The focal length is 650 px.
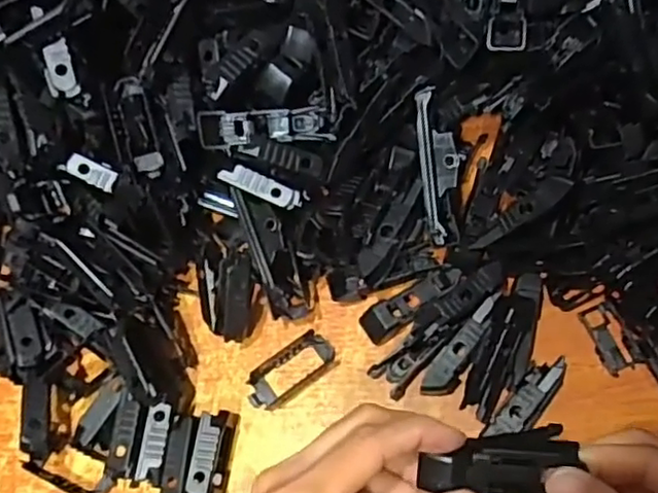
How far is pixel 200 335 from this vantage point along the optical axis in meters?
0.383

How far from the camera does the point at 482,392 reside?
328 mm

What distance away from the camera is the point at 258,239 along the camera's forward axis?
36.0 cm

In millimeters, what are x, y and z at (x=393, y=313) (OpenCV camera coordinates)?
(38, 38, 364)

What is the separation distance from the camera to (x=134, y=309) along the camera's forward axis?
1.208 feet

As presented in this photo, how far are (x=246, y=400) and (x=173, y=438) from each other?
43 millimetres

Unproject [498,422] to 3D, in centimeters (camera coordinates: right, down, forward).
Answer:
(8.8, 9.1, 32.2)

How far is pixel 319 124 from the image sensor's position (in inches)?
14.07

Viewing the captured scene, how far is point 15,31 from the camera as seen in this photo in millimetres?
336

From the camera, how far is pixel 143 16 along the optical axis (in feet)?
1.170

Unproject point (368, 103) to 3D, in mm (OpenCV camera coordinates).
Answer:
(22, -74, 351)

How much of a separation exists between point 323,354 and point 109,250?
12.6 cm

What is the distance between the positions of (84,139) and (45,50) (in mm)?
45

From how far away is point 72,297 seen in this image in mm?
365

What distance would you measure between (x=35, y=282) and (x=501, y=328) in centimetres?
25.4

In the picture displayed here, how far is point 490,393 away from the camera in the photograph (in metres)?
0.327

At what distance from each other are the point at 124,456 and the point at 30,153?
16.1 cm
